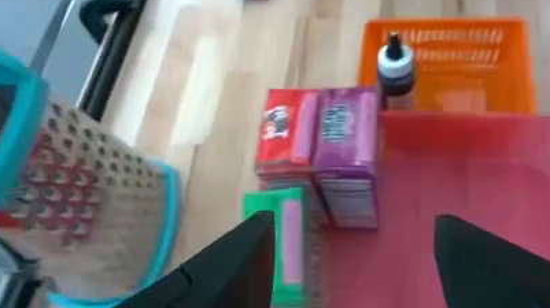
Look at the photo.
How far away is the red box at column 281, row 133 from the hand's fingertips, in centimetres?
20.9

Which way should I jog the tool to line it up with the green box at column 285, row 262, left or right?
left

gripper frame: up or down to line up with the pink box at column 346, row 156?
down

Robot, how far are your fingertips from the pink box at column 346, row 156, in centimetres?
18.9

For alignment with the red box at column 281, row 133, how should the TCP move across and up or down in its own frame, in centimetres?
3.4 left, then 3.8 down

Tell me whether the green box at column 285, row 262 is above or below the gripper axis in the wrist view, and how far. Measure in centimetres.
9.9 down

